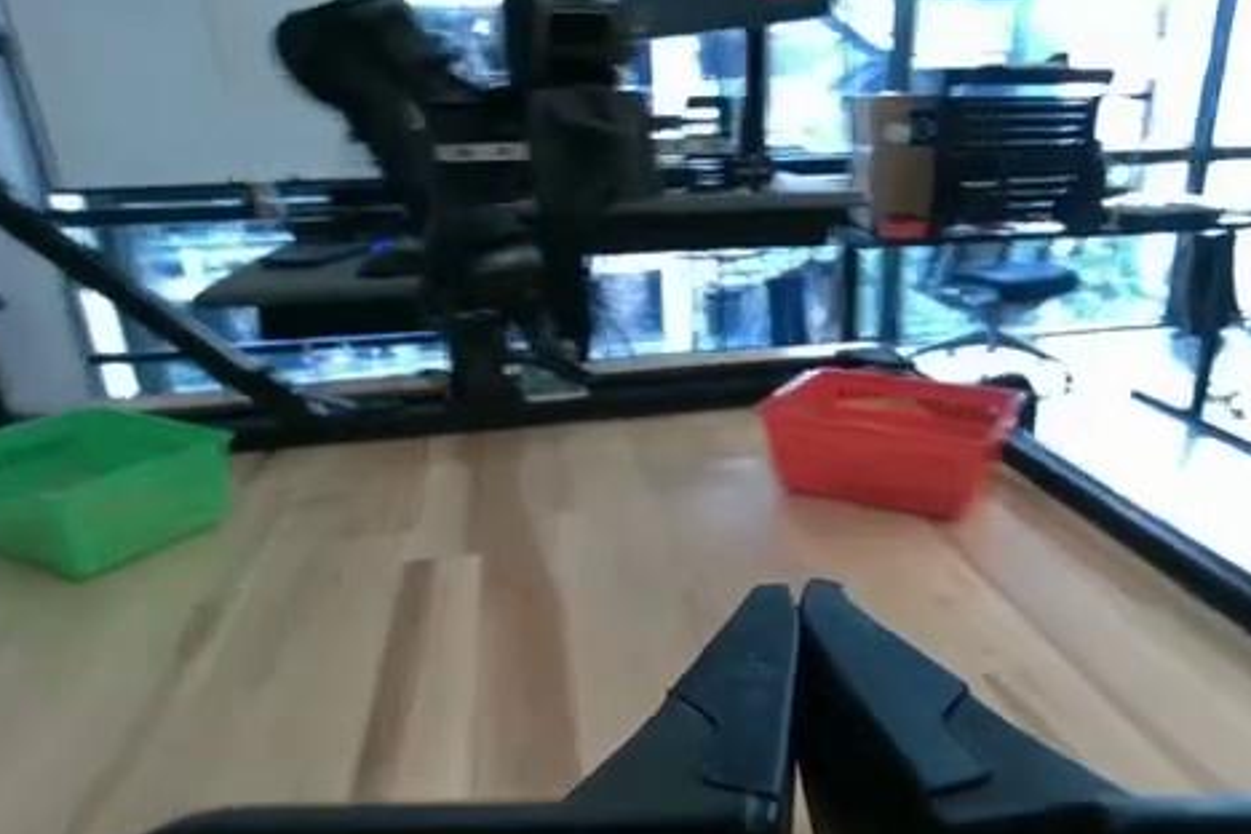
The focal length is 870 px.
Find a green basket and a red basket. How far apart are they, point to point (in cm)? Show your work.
Green basket: at (89, 514), depth ~ 47.3 cm
Red basket: at (883, 442), depth ~ 52.9 cm
Gap across the image ~ 45.0 cm
Depth gap = 52.9 - 47.3 = 5.6 cm
Straight-line distance = sqrt(gap across the image**2 + depth gap**2) = sqrt(45.0**2 + 5.6**2) = 45.3 cm
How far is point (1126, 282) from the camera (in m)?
3.740
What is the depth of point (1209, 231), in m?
2.923
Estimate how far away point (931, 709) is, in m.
0.070
